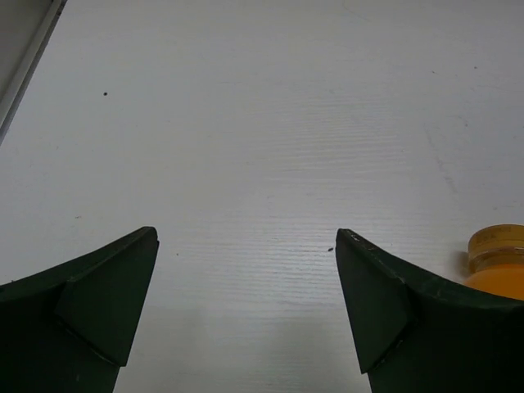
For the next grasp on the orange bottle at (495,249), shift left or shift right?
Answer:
right
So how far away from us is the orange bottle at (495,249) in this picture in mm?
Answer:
roughly 178 millimeters
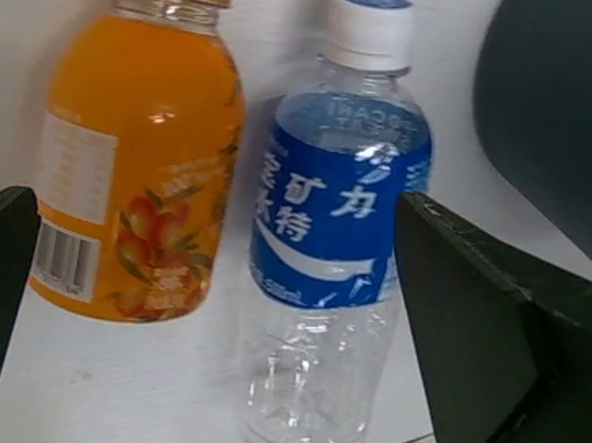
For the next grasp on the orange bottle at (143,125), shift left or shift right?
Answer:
left
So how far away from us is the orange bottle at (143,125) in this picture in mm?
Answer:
roughly 178 millimeters
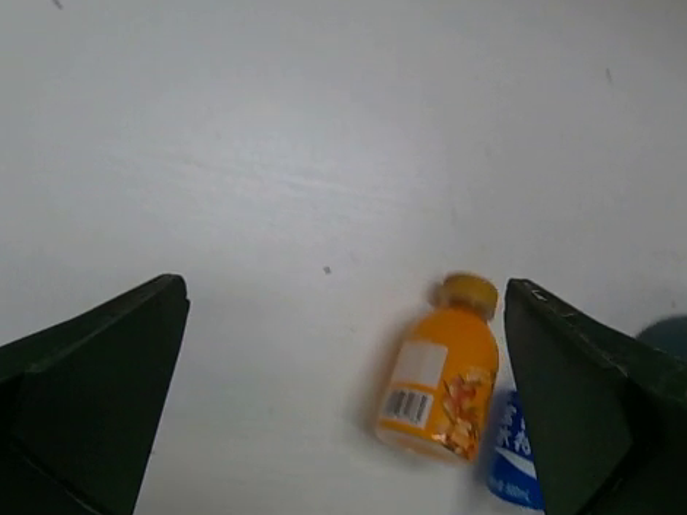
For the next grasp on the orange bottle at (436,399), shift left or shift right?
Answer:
right
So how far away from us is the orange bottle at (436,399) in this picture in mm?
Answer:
roughly 338 millimeters
